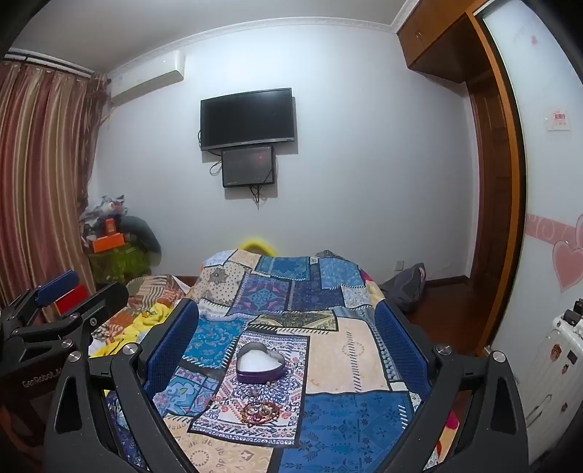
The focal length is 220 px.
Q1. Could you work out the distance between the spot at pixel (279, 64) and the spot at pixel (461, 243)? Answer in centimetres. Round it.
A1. About 229 cm.

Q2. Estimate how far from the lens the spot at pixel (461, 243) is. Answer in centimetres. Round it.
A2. About 167 cm.

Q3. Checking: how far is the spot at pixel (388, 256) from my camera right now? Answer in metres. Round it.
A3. About 1.75 m.

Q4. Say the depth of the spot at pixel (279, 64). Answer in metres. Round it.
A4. About 1.43 m.

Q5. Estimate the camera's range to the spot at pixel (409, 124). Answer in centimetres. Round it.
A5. About 147 cm.

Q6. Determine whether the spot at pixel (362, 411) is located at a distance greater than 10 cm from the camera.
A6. Yes.

